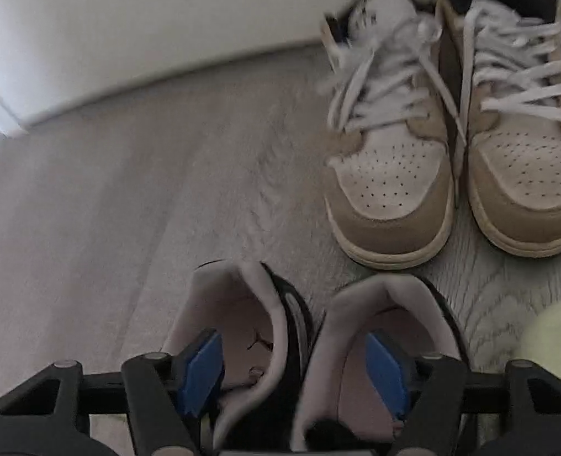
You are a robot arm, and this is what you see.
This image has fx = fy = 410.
* **excess range of the surface at (37,32) relative to the surface at (460,172):** 15 cm
* **dist the surface at (106,327) to the surface at (389,225):** 26 cm
* **more distant: the surface at (27,292) or the surface at (106,327):** the surface at (27,292)
* **further back: the surface at (389,225) or the surface at (7,259):** the surface at (7,259)
* **estimated 3D distance, the surface at (37,32) to the surface at (408,261):** 53 cm
* **range to the surface at (408,261):** 25 cm
